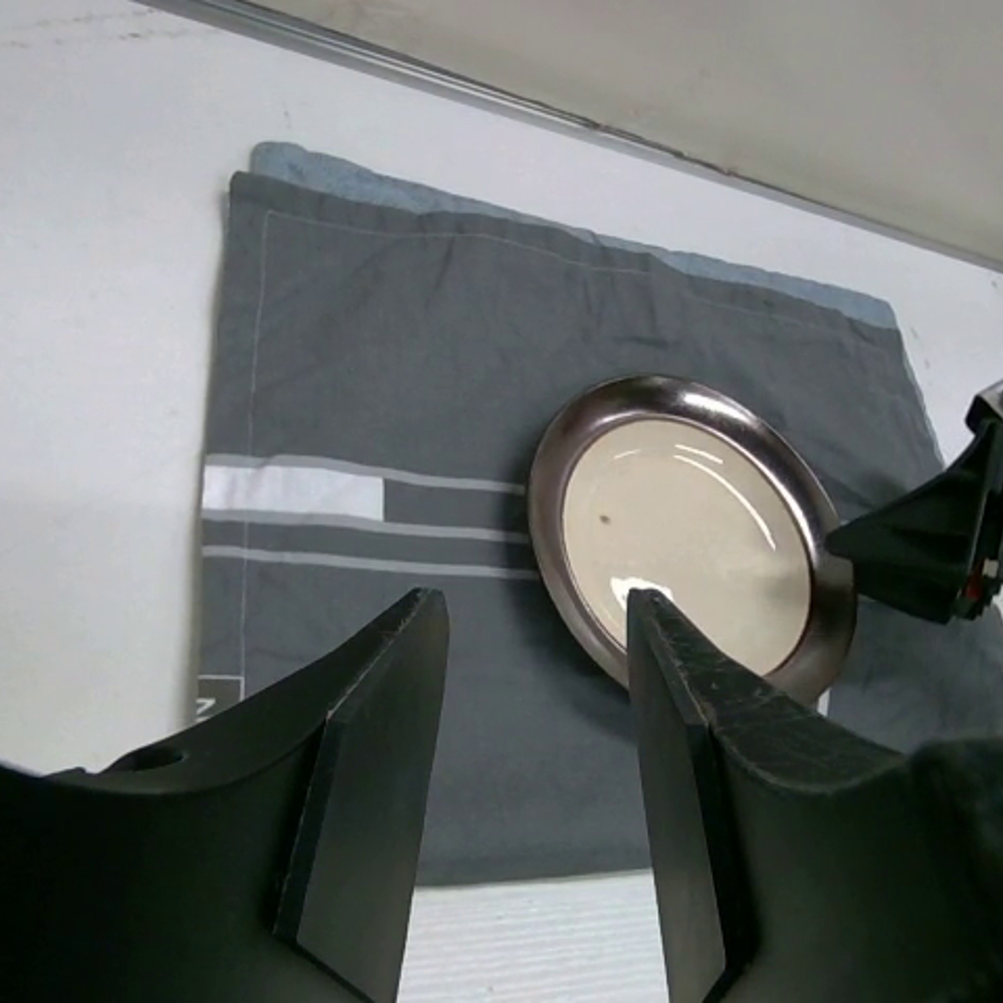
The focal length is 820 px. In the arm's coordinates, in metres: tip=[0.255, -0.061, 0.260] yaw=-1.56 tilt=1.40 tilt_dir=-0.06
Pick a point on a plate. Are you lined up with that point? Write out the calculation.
Plate: at (667, 490)
Where the gripper would land if lowered straight down: (315, 806)
Gap right in the picture ≈ 0.184 m
Gap up in the picture ≈ 0.198 m
Picture right, in the arm's axes = (cos(yaw), sin(yaw)) = (cos(-1.56), sin(-1.56)) = (0.011, -1.000)
Picture up, in the arm's axes = (-sin(yaw), cos(yaw)) = (1.000, 0.011)
Move = gap right × picture right + gap up × picture up = 0.184 × (0.011, -1.000) + 0.198 × (1.000, 0.011) = (0.200, -0.182) m
Goal = tip + move = (0.255, -0.061) + (0.200, -0.182) = (0.455, -0.243) m
Distance to move = √(0.200² + (-0.182)²) = 0.270 m
Lined up (within 0.02 m)? 0.270 ≥ 0.02, so no
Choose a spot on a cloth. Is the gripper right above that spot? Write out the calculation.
Cloth: at (402, 350)
Where the gripper would land if lowered straight down: (315, 806)
Gap right in the picture ≈ 0.013 m
Gap up in the picture ≈ 0.251 m
Picture right, in the arm's axes = (cos(yaw), sin(yaw)) = (cos(-1.56), sin(-1.56)) = (0.011, -1.000)
Picture up, in the arm's axes = (-sin(yaw), cos(yaw)) = (1.000, 0.011)
Move = gap right × picture right + gap up × picture up = 0.013 × (0.011, -1.000) + 0.251 × (1.000, 0.011) = (0.251, -0.010) m
Goal = tip + move = (0.255, -0.061) + (0.251, -0.010) = (0.506, -0.071) m
Distance to move = √(0.251² + (-0.010)²) = 0.251 m
Lined up (within 0.02 m)? 0.251 ≥ 0.02, so no
